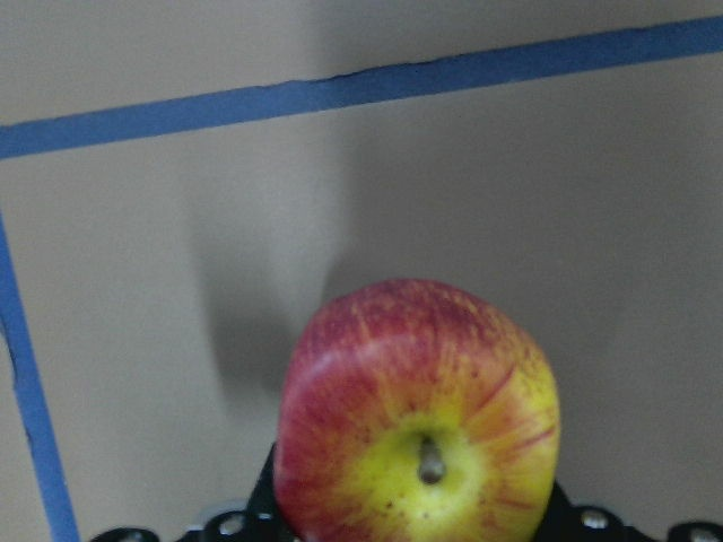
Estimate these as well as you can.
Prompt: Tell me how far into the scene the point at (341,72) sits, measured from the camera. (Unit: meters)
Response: Somewhere near 0.154 meters.

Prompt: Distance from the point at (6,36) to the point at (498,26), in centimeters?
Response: Approximately 14.6 centimeters.

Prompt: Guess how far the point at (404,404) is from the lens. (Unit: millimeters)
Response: About 117 millimeters.

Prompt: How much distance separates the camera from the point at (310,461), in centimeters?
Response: Around 12.0 centimeters.

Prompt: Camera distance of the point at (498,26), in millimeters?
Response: Roughly 150 millimeters from the viewpoint.

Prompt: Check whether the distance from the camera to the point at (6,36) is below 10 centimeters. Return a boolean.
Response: False

